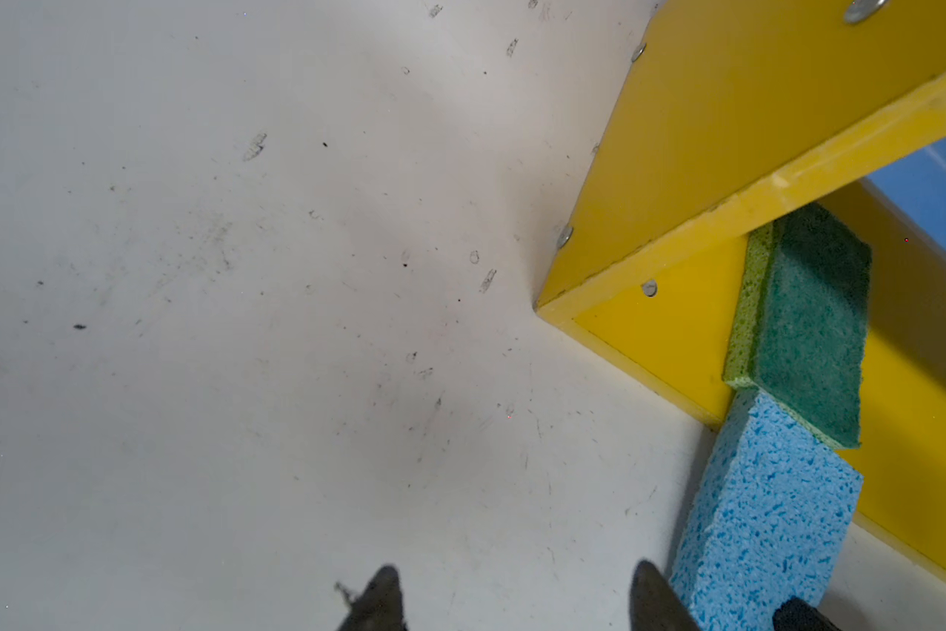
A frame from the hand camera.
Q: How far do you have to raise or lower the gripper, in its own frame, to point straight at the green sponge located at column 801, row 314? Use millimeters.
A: 28 mm down.
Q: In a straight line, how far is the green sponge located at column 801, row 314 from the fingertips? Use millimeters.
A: 211 mm.
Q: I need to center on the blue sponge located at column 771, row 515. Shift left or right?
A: Right.
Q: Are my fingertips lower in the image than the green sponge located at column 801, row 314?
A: Yes.
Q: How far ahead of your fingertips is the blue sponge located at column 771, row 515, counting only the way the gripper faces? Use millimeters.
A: 92 mm.
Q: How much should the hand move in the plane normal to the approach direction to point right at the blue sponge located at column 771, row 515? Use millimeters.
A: 114 mm right, 88 mm down.
